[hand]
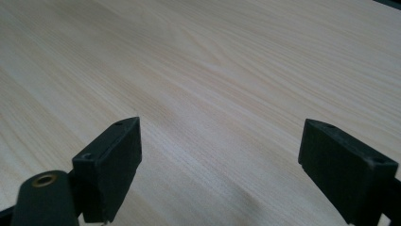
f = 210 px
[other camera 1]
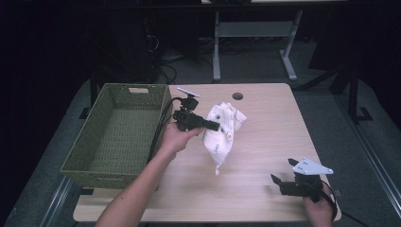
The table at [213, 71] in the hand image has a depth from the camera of 19.0 centimetres.
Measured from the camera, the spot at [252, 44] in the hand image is 22.5 centimetres away.
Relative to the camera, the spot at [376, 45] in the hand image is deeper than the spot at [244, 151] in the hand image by 11.6 centimetres.
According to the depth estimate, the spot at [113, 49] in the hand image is 19.1 centimetres from the camera.
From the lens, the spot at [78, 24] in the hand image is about 20.7 centimetres away.
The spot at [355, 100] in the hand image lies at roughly 19.0 centimetres from the camera.
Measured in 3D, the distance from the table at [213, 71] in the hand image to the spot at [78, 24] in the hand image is 14.5 centimetres.
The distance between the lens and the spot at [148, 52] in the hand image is 19.4 centimetres.
